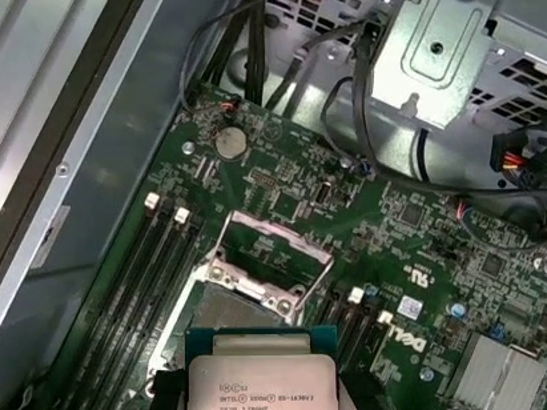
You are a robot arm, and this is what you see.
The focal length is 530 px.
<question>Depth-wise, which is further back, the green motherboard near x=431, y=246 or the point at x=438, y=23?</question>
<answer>the green motherboard near x=431, y=246</answer>
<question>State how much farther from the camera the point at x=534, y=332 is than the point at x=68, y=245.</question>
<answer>around 91 millimeters</answer>
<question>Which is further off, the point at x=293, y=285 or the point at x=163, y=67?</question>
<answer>the point at x=293, y=285</answer>
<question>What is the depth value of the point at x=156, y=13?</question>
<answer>around 187 millimeters</answer>
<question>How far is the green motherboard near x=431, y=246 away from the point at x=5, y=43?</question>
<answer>around 315 millimeters</answer>
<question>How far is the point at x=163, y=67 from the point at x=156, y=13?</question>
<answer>around 75 millimeters</answer>
